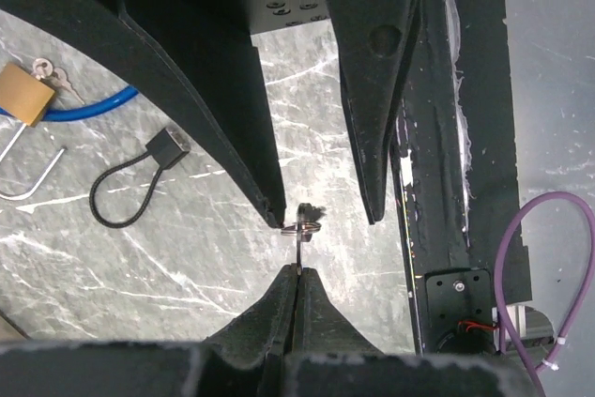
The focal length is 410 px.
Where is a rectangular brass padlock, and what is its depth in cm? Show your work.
Location: (20, 94)
Endpoints: (8, 113), (33, 76)
Span in the image = sqrt((33 - 8)^2 + (113 - 76)^2) = 45 px
Actual span: about 4.6 cm
Distance from the camera = focal length * actual span / span in the image = 410 * 4.6 / 45 = 41.9 cm
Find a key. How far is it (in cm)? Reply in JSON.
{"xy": [61, 82], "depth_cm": 42.7}
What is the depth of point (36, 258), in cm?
48.2
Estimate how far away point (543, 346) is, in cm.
46.1
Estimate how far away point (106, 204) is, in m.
0.460
